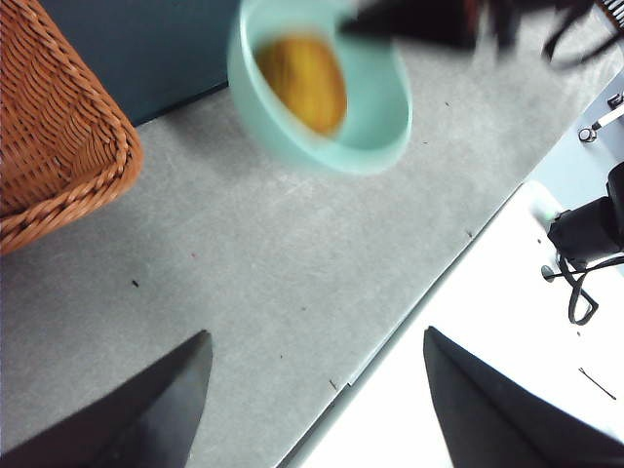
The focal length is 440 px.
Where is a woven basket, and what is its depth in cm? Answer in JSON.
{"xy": [70, 148], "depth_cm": 28.0}
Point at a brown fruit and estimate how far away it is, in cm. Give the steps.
Position in the image: (299, 67)
Endpoints: (280, 38), (339, 125)
Apparent size = sqrt((339 - 280)^2 + (125 - 38)^2) = 105 px
True size: about 7.2 cm
Depth = focal length * true size / apparent size = 440 * 7.2 / 105 = 30.2 cm
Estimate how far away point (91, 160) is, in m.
0.27
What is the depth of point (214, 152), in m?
0.35
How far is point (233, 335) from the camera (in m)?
0.31
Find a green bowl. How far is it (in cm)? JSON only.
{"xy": [371, 138], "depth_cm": 33.2}
